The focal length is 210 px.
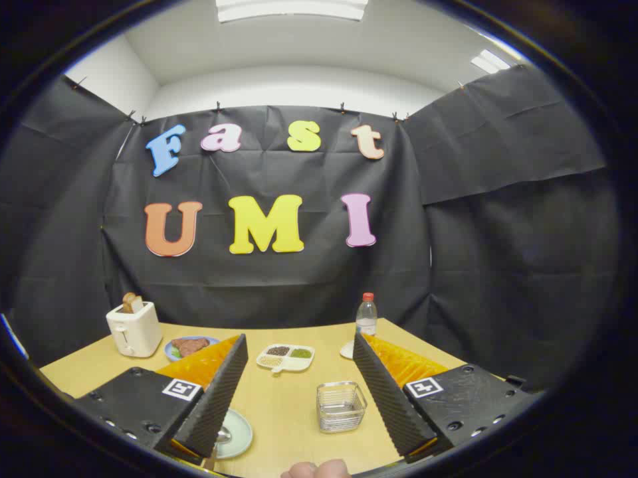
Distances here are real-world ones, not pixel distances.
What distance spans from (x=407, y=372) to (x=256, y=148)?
1.135 metres

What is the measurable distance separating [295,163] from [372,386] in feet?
3.484

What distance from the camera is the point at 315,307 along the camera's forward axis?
947mm

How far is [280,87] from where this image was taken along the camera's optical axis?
1.075m

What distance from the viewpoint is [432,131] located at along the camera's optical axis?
0.902 metres

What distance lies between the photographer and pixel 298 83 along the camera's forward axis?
1.106 m

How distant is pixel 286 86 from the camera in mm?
1086

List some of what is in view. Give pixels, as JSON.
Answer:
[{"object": "shiny spoon bowl", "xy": [222, 436]}, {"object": "wire cutlery holder", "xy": [340, 406]}, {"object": "water bottle", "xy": [365, 315]}]

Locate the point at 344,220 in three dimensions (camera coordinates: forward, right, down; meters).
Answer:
(1.019, 0.123, -0.100)

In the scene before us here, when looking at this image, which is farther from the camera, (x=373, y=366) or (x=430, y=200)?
(x=430, y=200)

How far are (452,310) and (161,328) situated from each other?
129.6 cm

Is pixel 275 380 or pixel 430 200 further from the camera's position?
pixel 430 200

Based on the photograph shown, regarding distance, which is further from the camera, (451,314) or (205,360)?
(451,314)

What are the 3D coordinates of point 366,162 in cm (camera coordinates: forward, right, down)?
(107.0, 26.0, -46.9)

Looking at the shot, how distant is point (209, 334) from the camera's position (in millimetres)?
645

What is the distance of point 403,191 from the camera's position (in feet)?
3.411

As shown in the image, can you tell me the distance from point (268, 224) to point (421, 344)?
826 mm

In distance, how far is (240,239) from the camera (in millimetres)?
909
